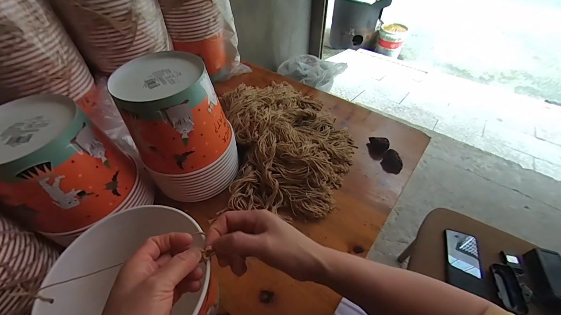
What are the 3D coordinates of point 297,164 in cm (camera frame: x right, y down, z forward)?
(3.0, 1.2, 43.8)

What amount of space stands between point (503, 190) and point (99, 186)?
153.6 cm

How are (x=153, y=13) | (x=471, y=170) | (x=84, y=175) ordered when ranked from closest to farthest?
(x=84, y=175), (x=153, y=13), (x=471, y=170)

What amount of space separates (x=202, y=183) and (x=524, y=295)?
2.514 ft

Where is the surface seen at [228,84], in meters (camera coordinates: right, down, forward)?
(-0.150, -0.208, 0.705)

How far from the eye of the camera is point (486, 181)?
1.201m

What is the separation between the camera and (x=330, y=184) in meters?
0.462

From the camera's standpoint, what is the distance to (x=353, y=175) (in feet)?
1.590

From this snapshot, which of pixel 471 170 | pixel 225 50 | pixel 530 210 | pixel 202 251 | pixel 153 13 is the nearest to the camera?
pixel 202 251

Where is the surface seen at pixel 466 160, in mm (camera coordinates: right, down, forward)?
(989, 16, 1314)

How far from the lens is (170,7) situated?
0.527 m

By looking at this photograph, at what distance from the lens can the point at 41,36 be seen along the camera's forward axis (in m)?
0.365

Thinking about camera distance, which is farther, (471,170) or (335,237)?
(471,170)

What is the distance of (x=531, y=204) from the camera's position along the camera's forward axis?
3.669 ft

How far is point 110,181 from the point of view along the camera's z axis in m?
0.353

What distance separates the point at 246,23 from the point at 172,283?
111.0 centimetres

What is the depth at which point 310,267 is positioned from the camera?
0.839 ft

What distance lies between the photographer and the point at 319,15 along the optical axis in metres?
1.432

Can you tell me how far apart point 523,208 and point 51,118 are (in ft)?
5.295

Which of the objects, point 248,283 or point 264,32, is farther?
point 264,32

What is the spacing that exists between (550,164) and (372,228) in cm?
166.8

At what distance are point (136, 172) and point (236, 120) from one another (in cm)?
20.6

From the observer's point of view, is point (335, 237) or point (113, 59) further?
point (113, 59)
